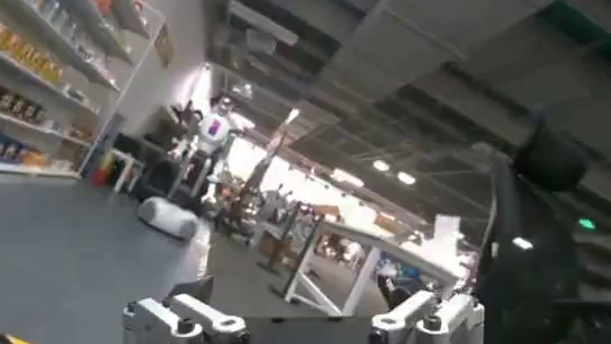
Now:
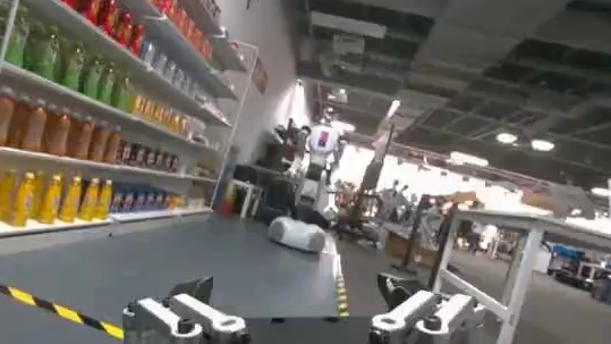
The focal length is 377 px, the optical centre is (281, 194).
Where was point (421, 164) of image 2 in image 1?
[308, 173]
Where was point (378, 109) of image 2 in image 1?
[278, 113]
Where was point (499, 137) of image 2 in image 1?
[375, 164]
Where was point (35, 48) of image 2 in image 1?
out of view
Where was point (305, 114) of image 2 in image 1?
[207, 99]
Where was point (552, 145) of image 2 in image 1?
[413, 180]
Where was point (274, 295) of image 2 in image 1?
[122, 276]
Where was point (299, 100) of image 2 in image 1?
[204, 84]
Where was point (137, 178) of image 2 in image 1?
out of view
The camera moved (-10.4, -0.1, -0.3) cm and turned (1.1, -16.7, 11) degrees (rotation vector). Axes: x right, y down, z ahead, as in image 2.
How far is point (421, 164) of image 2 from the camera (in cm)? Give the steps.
Same point in image 1: (308, 173)
Lens distortion: small
Without the rotation = (308, 173) rotated by (-1.1, 16.7, -11) degrees = (419, 163)
Parallax in x = 419 − 421 = -2 px, too small to triangulate
Depth ≈ 696.6 cm
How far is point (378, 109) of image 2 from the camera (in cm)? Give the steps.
Same point in image 1: (278, 113)
Lens distortion: small
Without the rotation = (278, 113) rotated by (-1.1, 16.7, -11) degrees = (374, 109)
Parallax in x = 374 − 378 = -4 px, too small to triangulate
Depth ≈ 734.5 cm
